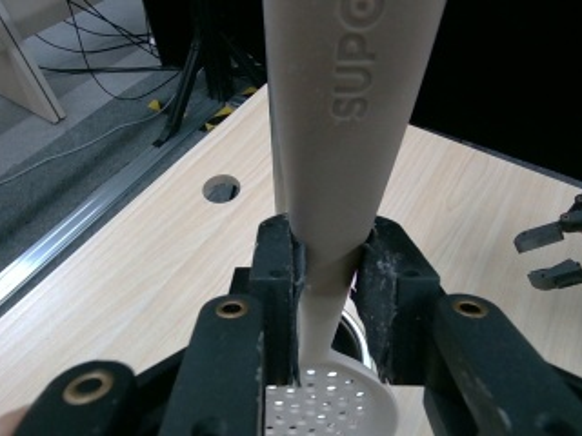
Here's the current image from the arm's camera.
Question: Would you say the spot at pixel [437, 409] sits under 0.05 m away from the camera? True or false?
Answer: false

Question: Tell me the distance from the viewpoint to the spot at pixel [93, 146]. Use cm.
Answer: 151.5 cm

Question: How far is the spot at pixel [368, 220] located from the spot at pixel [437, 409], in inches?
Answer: 1.5 in

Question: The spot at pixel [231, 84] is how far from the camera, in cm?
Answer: 164.5 cm

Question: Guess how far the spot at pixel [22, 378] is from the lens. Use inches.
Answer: 14.8 in

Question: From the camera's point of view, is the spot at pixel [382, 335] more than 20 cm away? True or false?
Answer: false

